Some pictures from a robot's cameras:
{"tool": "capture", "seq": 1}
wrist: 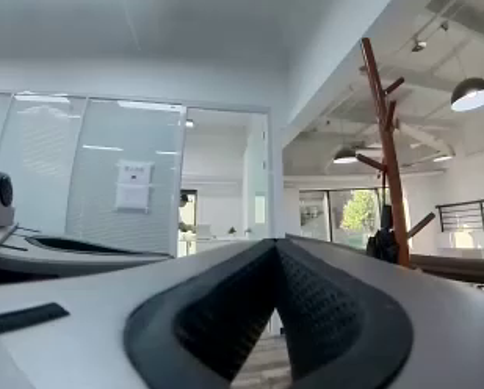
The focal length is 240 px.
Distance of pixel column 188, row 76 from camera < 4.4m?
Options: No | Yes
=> Yes
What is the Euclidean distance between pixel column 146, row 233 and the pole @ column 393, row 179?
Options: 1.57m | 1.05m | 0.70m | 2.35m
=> 2.35m
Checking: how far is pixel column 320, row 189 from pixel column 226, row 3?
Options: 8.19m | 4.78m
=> 4.78m
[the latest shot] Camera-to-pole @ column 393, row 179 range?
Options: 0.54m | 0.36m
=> 0.54m
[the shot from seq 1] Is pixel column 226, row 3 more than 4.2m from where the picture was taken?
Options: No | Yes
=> No
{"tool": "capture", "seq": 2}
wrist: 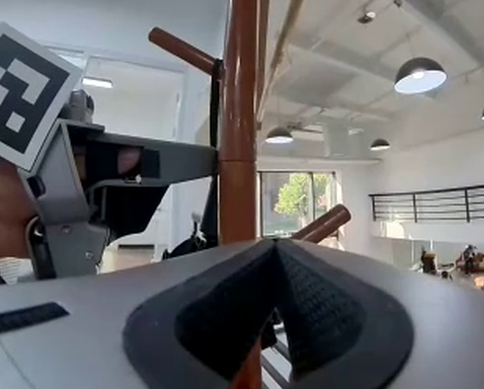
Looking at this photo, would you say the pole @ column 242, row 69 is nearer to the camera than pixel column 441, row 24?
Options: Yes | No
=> Yes
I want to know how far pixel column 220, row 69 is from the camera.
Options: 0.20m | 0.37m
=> 0.20m
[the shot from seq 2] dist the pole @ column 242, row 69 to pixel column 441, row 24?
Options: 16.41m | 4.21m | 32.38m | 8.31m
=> 4.21m
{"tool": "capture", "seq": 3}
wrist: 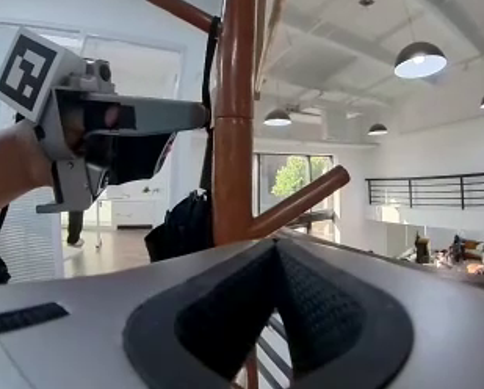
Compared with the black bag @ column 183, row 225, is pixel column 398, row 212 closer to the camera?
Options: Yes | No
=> No
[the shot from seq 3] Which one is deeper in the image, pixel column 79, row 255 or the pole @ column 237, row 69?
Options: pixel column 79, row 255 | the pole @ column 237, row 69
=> pixel column 79, row 255
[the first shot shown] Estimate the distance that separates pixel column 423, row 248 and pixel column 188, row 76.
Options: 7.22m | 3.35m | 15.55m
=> 7.22m
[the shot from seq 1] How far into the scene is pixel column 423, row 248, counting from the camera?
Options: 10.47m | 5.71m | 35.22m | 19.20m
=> 5.71m
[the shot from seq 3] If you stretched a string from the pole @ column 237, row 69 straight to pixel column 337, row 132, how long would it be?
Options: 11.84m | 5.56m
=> 5.56m
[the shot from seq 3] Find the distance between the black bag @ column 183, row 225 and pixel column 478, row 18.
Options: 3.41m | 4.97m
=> 4.97m
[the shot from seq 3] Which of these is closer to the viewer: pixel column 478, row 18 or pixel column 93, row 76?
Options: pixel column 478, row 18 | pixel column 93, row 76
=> pixel column 93, row 76
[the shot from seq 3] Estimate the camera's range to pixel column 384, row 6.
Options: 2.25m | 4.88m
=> 2.25m
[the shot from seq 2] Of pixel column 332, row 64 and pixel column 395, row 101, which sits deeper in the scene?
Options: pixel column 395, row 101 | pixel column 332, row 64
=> pixel column 395, row 101
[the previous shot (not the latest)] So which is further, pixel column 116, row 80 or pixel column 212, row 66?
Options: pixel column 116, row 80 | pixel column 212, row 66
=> pixel column 116, row 80
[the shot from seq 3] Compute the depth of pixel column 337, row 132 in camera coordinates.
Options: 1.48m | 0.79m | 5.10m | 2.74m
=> 5.10m
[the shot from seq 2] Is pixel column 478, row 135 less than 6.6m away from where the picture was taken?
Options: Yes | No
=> Yes
